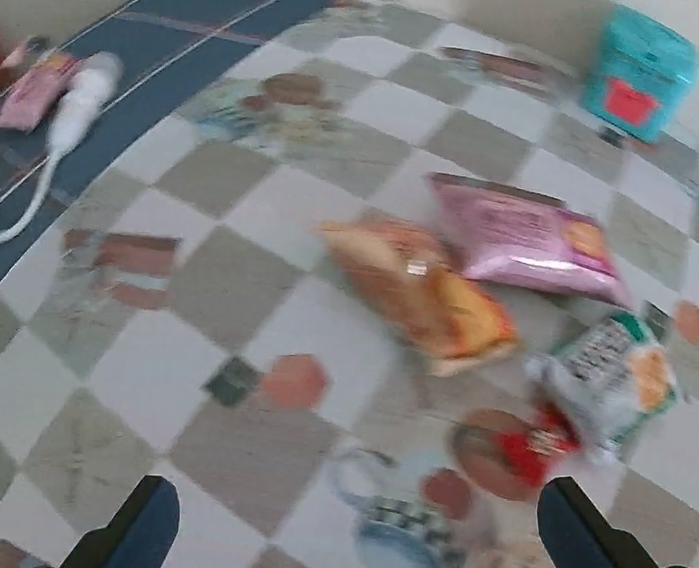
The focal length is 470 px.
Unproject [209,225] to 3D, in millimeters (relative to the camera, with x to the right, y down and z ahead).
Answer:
(-84, -36, 275)

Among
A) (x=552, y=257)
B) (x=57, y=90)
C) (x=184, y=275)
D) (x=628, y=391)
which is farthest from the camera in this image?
(x=57, y=90)

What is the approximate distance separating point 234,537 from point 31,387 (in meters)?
0.15

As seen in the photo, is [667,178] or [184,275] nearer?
[184,275]

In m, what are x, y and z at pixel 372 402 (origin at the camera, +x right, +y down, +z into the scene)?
(0.011, 0.056, 0.218)

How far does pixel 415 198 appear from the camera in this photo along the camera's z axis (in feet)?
0.94

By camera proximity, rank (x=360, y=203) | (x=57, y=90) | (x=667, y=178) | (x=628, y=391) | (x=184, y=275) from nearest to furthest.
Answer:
(x=628, y=391) < (x=184, y=275) < (x=360, y=203) < (x=667, y=178) < (x=57, y=90)

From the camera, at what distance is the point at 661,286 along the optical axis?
254 mm

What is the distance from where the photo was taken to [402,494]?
19.4cm

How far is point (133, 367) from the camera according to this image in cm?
22.7

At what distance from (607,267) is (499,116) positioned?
0.535ft

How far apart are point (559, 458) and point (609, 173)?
0.22 m

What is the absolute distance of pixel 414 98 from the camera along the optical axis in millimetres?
341

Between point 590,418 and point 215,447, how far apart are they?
0.17 metres

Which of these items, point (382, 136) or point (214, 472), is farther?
point (382, 136)

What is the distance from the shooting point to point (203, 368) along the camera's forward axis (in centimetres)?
22.6

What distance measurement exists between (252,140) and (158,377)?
6.92 inches

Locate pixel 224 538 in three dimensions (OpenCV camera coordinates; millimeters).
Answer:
(-57, 112, 182)

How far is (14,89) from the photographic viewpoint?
32.5cm

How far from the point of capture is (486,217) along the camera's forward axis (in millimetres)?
225

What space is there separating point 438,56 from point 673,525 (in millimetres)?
392

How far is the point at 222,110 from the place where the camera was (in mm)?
335

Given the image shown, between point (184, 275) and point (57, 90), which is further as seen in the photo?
point (57, 90)
